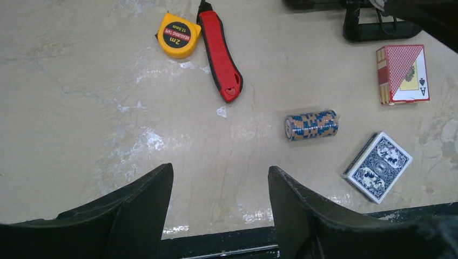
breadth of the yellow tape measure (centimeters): 5.7
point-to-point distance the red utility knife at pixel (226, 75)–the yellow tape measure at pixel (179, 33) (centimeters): 9.1
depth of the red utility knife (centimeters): 33.7
